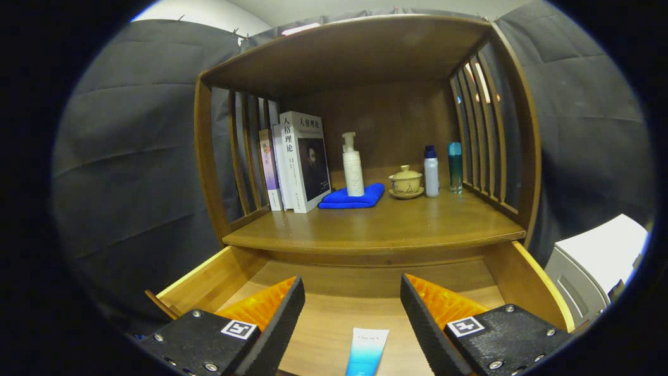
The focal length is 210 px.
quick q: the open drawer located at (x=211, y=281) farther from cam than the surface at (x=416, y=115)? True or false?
false
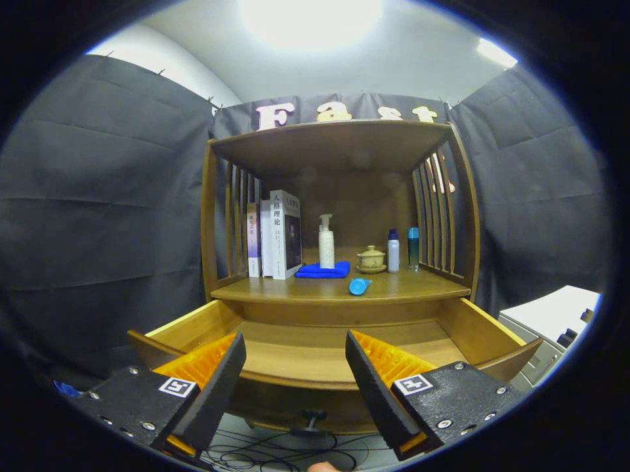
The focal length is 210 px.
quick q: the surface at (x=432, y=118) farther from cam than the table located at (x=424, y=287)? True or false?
true
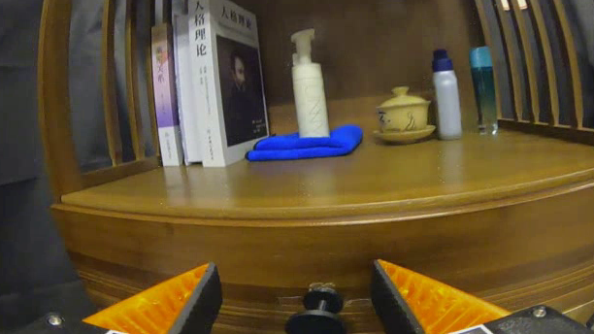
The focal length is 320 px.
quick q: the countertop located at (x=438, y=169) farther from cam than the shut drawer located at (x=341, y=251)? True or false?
true
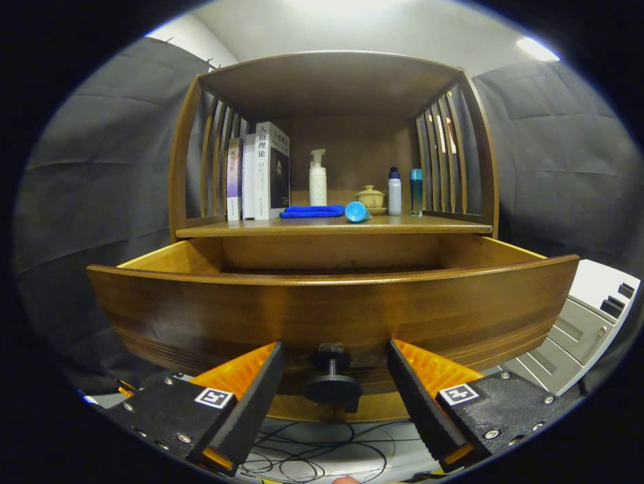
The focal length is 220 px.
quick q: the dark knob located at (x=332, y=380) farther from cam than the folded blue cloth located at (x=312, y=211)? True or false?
false
